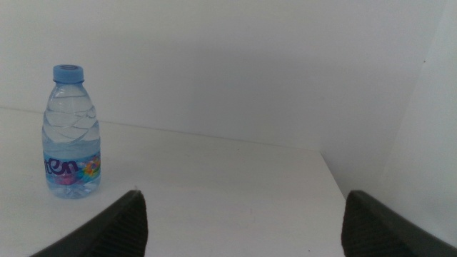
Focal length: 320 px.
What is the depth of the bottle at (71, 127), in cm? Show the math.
Actual size: about 16.5 cm
Edge pixels: (71, 65), (71, 198)
Apparent size = 198 - 65 = 133 px
Depth = focal length * actual size / apparent size = 320 * 16.5 / 133 = 39.7 cm
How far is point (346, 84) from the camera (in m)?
0.616
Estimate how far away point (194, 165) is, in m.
0.545
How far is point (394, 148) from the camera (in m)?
0.655
